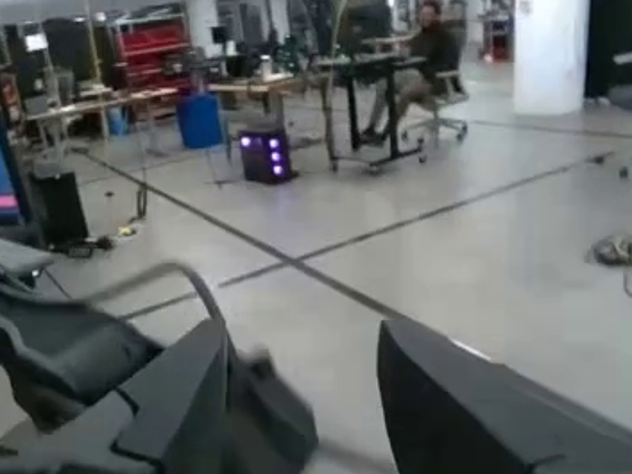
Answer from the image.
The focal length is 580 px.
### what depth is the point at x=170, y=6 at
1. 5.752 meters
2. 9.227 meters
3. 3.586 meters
1

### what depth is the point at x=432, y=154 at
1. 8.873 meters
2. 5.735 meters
2

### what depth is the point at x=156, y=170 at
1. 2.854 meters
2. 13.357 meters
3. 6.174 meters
3

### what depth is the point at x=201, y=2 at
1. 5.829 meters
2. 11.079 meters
1

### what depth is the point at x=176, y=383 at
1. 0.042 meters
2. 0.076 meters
2

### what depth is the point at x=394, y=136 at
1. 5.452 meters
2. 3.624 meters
1

